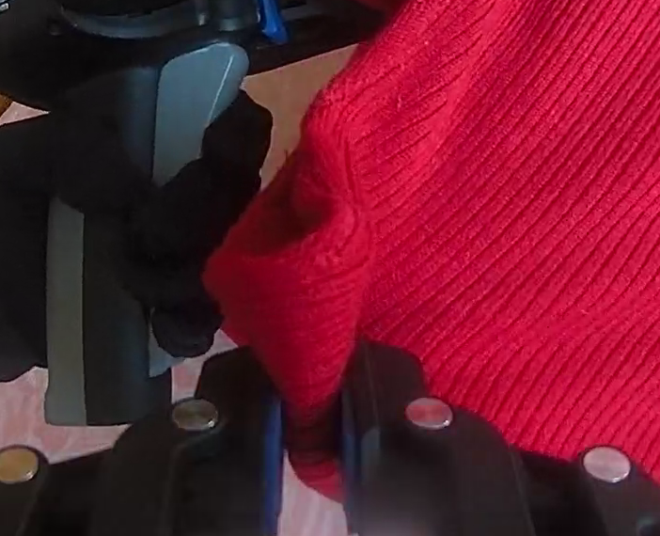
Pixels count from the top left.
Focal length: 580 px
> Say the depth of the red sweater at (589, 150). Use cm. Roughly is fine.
Roughly 12 cm
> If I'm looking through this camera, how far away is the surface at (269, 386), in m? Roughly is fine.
Roughly 0.09 m
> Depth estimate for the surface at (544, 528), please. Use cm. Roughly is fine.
Roughly 8 cm
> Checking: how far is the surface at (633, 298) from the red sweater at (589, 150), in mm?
Roughly 35 mm
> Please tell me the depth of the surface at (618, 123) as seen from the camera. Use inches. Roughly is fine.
Roughly 5 in
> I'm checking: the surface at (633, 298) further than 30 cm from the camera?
Nope
